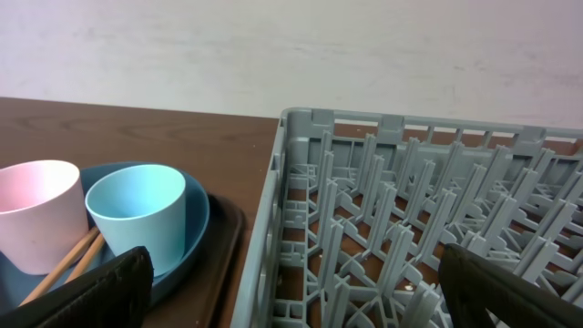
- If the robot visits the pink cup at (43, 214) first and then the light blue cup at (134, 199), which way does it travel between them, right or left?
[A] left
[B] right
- [B] right
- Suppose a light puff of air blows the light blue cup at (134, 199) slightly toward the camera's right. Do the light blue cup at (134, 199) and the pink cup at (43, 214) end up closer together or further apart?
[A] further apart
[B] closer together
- [A] further apart
